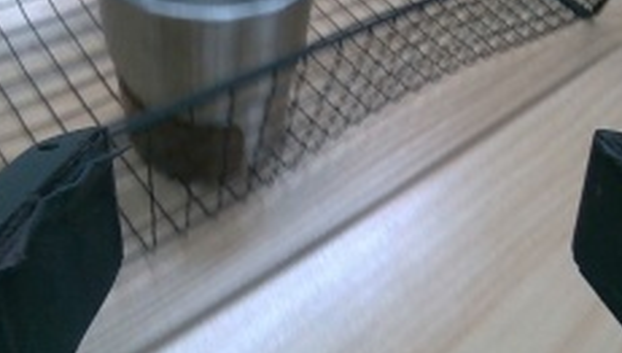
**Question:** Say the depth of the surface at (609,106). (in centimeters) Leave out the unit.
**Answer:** 30.2

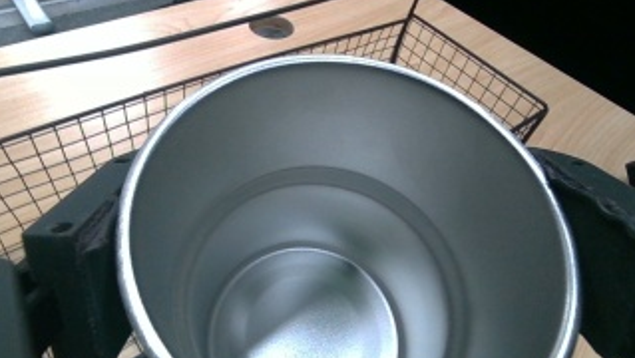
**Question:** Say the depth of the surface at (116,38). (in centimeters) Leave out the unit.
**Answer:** 42.1

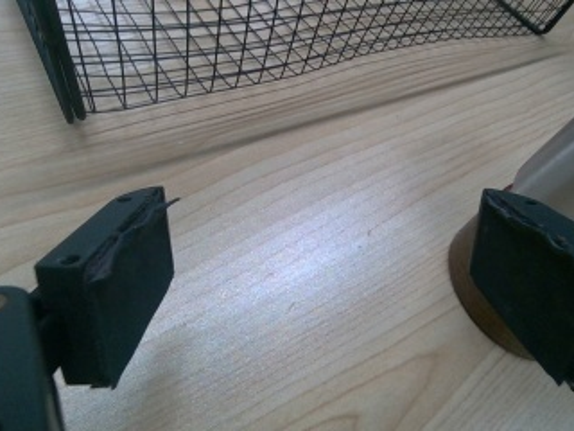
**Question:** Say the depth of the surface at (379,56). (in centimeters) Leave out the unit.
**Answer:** 24.7

